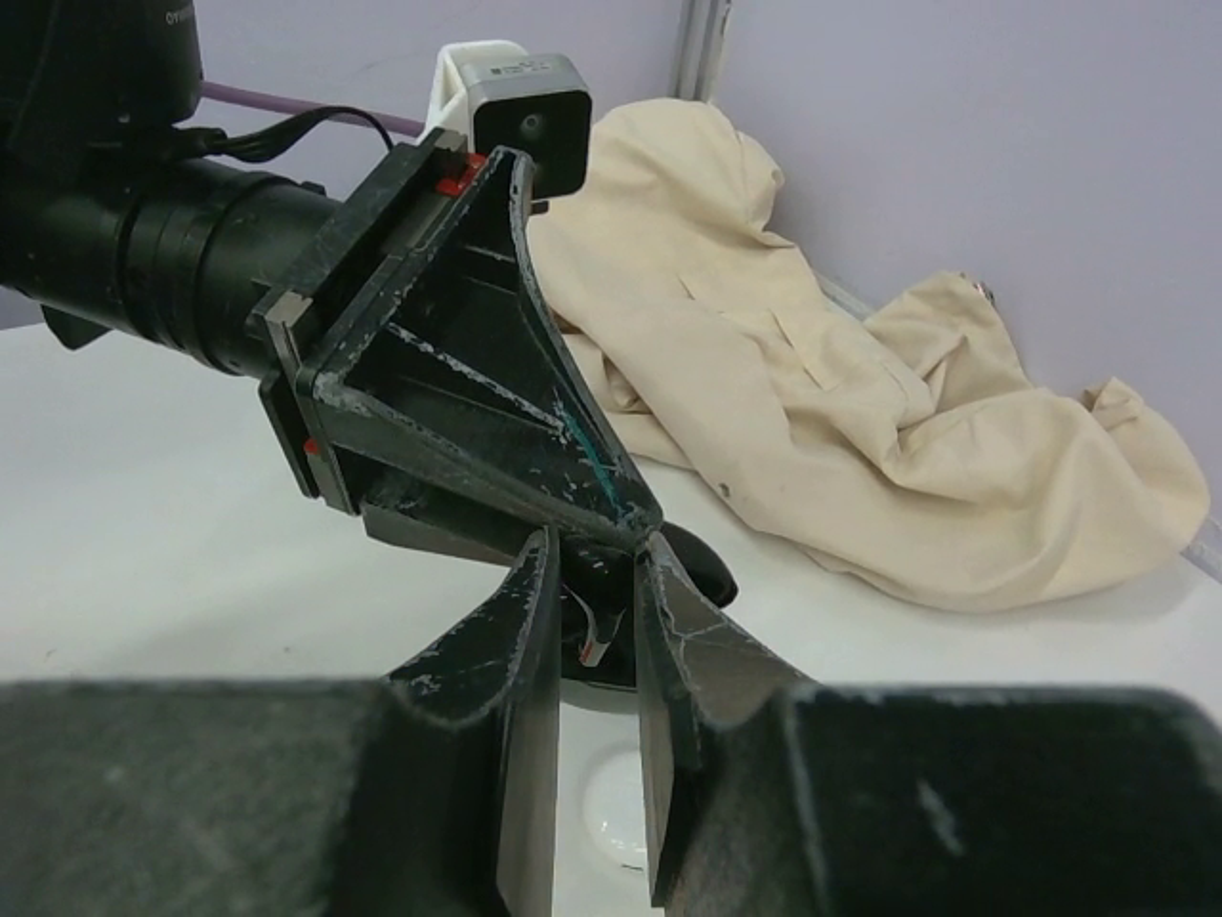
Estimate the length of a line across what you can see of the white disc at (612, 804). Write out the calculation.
Actual size ≈ 4.3 cm
Edges: (610, 755), (616, 861)
Apparent size = √((616 - 610)² + (861 - 755)²) = 106 px
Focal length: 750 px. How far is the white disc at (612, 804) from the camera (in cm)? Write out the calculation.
Depth = focal length · actual size / apparent size = 750 · 4.3 / 106 = 30.4 cm
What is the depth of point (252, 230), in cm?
19.0
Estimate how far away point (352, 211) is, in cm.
18.2
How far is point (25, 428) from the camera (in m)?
0.451
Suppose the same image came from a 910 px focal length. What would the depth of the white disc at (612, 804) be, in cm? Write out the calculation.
Depth = focal length · actual size / apparent size = 910 · 4.3 / 106 = 36.9 cm
